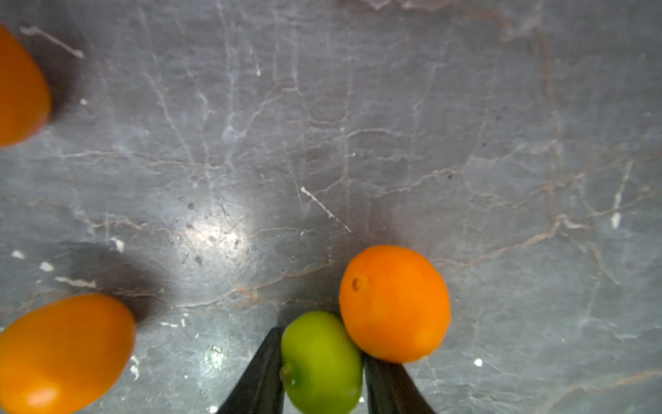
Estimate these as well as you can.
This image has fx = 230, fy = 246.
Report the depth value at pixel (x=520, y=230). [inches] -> 3 in
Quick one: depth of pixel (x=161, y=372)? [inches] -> 4 in
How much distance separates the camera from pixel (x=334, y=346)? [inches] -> 3 in
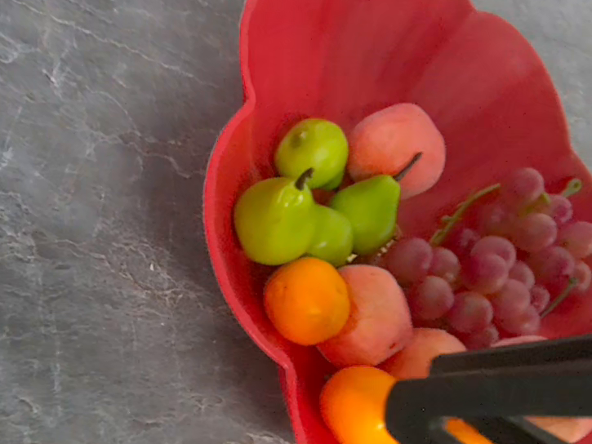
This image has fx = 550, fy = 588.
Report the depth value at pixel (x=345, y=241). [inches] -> 10 in
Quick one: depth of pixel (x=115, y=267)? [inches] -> 8 in
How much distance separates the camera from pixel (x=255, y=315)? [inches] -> 8 in
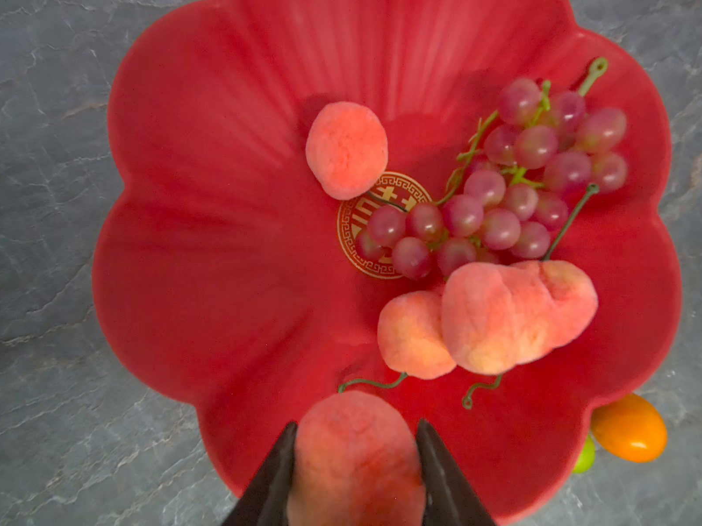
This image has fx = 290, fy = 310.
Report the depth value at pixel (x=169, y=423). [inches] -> 6 in
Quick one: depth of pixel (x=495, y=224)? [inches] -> 5 in
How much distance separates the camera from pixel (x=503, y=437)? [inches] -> 5 in
